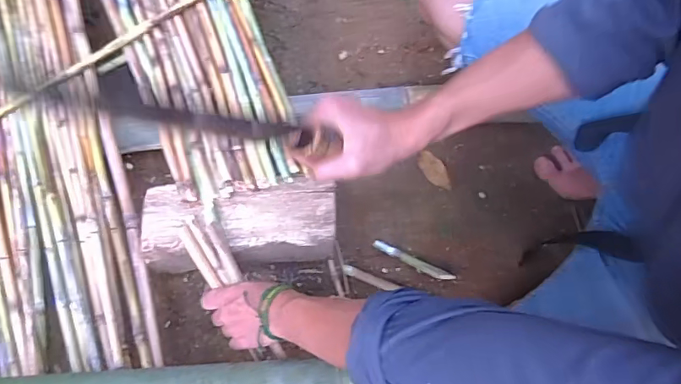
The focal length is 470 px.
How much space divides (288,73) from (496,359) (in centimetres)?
64.9

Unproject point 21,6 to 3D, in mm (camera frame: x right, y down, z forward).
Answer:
(-539, -314, 801)

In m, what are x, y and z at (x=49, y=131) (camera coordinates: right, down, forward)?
(-0.448, -0.093, 0.728)

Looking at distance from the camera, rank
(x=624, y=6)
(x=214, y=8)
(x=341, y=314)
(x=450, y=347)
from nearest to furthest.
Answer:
(x=450, y=347) → (x=624, y=6) → (x=341, y=314) → (x=214, y=8)

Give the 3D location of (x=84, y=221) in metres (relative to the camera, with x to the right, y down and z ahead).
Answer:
(-0.368, 0.042, 0.681)

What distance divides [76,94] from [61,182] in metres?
0.140

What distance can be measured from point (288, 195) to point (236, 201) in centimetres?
7.3

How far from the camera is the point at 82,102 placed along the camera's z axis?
2.390 ft

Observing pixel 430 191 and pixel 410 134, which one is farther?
pixel 430 191

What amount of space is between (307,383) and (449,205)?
0.386 meters

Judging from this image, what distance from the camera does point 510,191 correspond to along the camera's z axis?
0.792m

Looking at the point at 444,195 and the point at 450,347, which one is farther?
the point at 444,195

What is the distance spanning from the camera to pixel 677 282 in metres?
0.304

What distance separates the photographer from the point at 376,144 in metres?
0.445

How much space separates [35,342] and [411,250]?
0.564 metres

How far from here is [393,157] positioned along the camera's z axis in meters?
0.451

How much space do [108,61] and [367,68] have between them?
1.401 feet

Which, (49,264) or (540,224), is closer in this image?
(49,264)

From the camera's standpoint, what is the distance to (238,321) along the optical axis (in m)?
0.581

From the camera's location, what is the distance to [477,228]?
2.550 feet

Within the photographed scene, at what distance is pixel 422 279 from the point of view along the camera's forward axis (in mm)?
752

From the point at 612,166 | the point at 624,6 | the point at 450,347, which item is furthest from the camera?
the point at 612,166

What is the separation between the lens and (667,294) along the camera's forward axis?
31.3 cm
